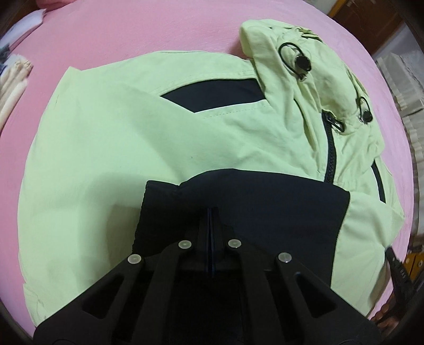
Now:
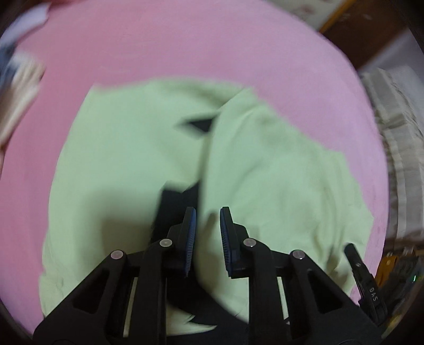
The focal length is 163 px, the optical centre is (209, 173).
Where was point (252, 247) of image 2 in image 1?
on the gripper
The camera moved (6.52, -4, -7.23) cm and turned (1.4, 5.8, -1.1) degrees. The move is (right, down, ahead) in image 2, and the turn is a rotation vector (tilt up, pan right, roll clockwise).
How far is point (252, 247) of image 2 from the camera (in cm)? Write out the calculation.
In image 1: it moves with the camera, so can't triangulate
Depth ≈ 7.7 cm
